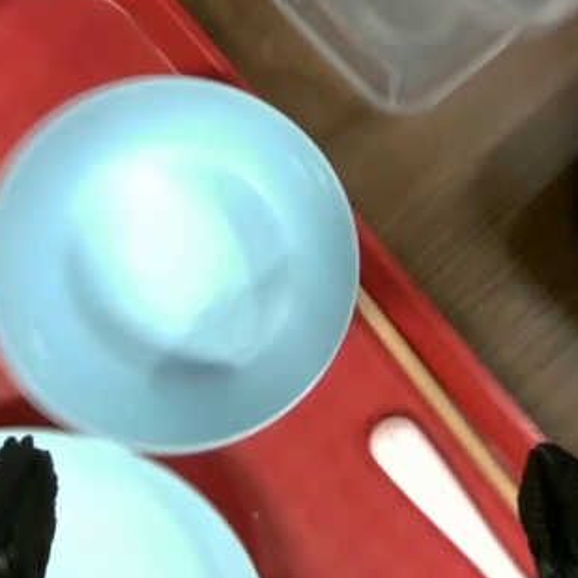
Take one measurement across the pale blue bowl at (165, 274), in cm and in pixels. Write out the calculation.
Physical size ≈ 12.5 cm
Edge pixels: (113, 436), (223, 84)
Size in pixels = √((223 - 113)² + (436 - 84)²) = 369 px
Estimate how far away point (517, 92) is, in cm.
25.7
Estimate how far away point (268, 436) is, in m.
0.245
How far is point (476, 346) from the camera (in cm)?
25.8
